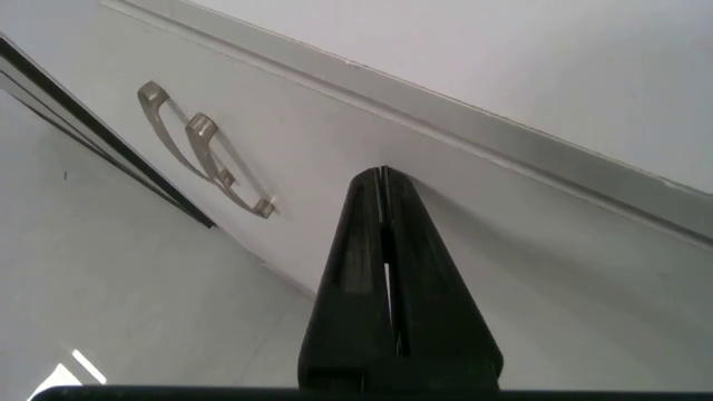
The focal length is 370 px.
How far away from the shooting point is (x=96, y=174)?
1.388m

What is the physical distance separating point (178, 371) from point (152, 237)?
45.5 centimetres

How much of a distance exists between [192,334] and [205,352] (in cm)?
7.1

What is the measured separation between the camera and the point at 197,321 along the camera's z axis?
109.1 cm

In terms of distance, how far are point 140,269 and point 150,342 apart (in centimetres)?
24.6

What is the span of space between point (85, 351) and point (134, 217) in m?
0.439

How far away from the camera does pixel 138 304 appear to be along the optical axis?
1.137 meters

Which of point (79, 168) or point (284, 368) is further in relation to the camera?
point (79, 168)

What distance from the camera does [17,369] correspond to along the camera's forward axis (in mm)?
1098

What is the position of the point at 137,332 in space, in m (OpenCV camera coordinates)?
(-0.662, 0.404, 1.099)

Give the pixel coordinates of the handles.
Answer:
(206, 150)

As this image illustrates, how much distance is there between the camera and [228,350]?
1.043 m

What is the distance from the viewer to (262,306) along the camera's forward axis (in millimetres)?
1086

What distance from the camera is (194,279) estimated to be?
1.151 metres

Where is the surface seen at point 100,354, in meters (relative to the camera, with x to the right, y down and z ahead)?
(-0.764, 0.467, 1.084)

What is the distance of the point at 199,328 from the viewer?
3.549 ft
